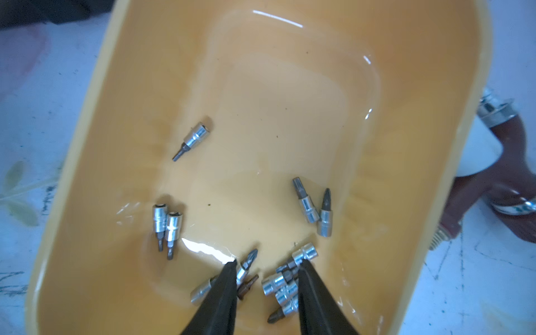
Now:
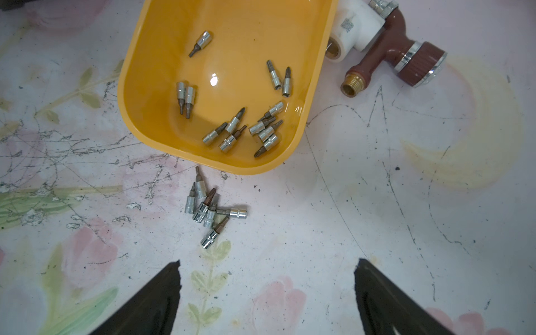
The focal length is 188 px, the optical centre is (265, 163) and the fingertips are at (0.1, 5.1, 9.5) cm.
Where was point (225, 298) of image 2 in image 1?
out of view
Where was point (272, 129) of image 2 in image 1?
[296, 287]
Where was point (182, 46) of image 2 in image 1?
[165, 142]
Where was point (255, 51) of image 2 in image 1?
[277, 155]
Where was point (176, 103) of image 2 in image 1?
[151, 234]
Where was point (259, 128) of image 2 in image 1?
[277, 286]
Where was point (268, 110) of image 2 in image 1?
[292, 253]
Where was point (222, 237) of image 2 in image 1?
out of view
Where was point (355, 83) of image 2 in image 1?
[436, 237]
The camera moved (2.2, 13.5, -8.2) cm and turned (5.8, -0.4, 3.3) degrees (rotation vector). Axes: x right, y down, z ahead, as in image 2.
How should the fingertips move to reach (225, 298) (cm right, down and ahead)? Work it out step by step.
Same point in image 1: out of view, so can't triangulate
Estimated depth ≈ 21.0 cm
Right of the camera ≈ -4.5 cm
Down from the camera ≈ 14.1 cm
From the fingertips = (right, down, depth) - fingertips = (-4.5, 14.1, 21.0) - (0.1, 5.1, 9.5) = (-4.6, 9.0, 11.5) cm
Would closing now pinch that exact spot? no
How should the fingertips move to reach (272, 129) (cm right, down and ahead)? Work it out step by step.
Same point in image 1: (296, 287)
Lens distortion: small
With the camera's turn undone = (296, 287) rotated by (-5.8, 0.4, -3.3) degrees = (308, 314)
Shift in y = 314 - 129 = 185 px
Pixels from centre = 314 - 163 = 151 px
Depth = (focal length × move down - pixels from centre × move ahead) / shift = (188 × 13.5 - 151 × (-8.2)) / 185 = (2538 - (-1238.2)) / 185 = 3776.2 / 185 = 20.4 cm
Right of the camera ≈ 0.8 cm
Down from the camera ≈ -3.5 cm
From the fingertips = (right, down, depth) - fingertips = (0.8, -3.5, 20.4) - (0.1, 5.1, 9.5) = (0.7, -8.6, 10.9) cm
Would closing now pinch that exact spot? no
